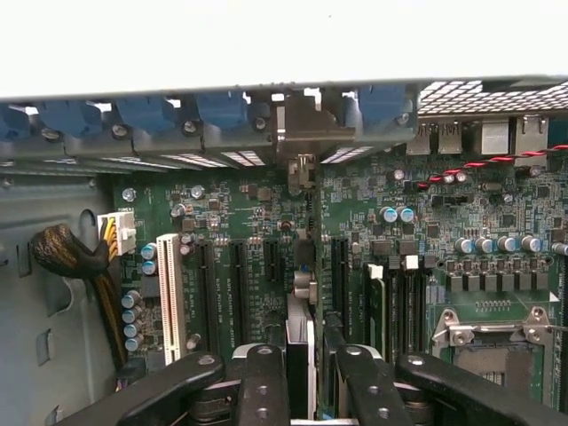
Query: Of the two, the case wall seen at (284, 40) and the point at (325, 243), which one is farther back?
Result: The point at (325, 243).
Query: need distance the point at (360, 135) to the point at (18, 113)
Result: 3.7 in.
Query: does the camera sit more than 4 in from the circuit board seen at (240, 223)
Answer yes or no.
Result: Yes.
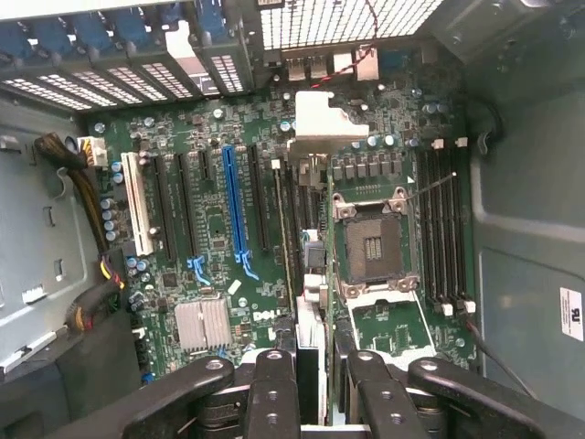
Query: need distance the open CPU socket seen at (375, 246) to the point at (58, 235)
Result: 9.9 in.
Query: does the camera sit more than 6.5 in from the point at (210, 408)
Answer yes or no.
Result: No.
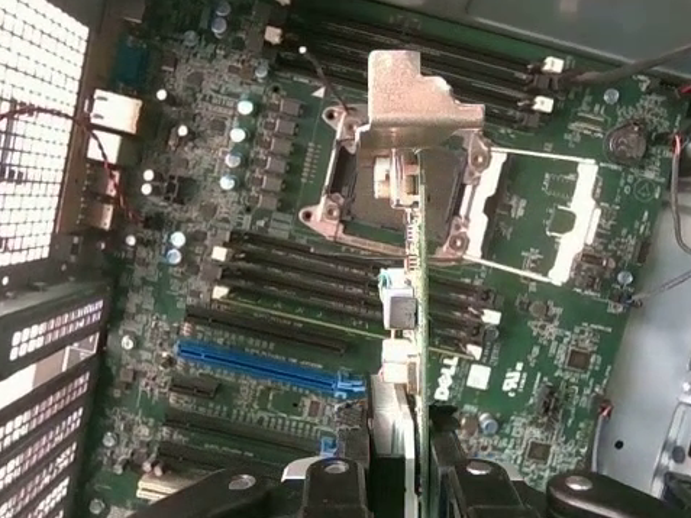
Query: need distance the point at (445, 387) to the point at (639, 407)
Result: 4.9 in.
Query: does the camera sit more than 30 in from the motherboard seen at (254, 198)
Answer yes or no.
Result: No.
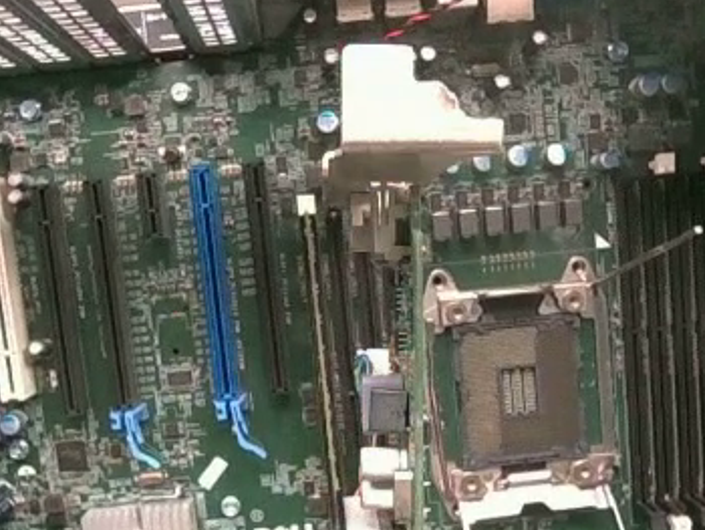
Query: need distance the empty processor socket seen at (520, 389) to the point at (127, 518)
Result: 6.5 in.
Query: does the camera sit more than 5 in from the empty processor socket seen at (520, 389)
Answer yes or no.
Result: Yes.
